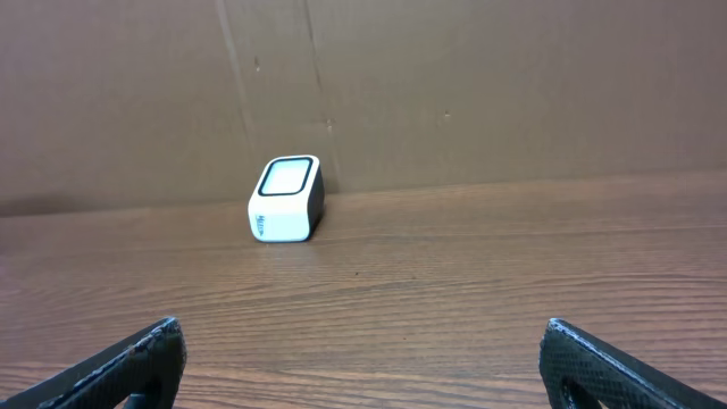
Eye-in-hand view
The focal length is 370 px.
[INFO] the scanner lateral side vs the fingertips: left
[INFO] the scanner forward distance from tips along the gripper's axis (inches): 15.7
